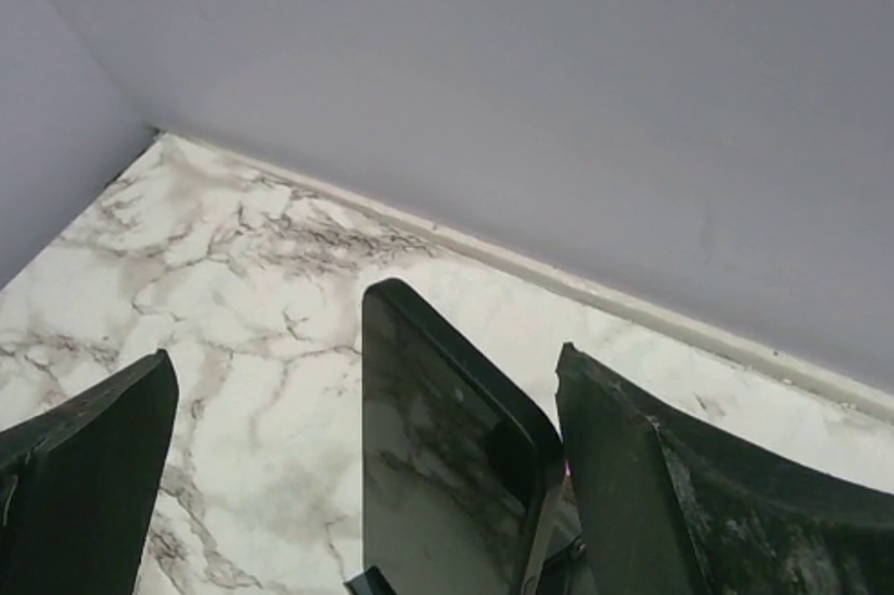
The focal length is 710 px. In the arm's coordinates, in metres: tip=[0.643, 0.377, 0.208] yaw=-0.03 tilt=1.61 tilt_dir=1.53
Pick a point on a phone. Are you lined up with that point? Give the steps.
Phone: at (464, 460)
Going straight down, the gripper lands at: (428, 462)
Offset right in the image ≈ 0.012 m
Offset up in the image ≈ -0.006 m
Image right, in the arm's axes = (cos(yaw), sin(yaw)) = (cos(-0.03), sin(-0.03)) = (1.000, -0.030)
Image up, in the arm's axes = (-sin(yaw), cos(yaw)) = (0.030, 1.000)
Move = offset right · image right + offset up · image up = 0.012 · (1.000, -0.030) + (-0.006) · (0.030, 1.000) = (0.012, -0.006) m
Target = tip + move = (0.643, 0.377) + (0.012, -0.006) = (0.655, 0.371) m
Length of the move = √(0.012² + (-0.006)²) = 0.013 m
Lined up (within 0.02 m)? 0.013 < 0.02, so yes
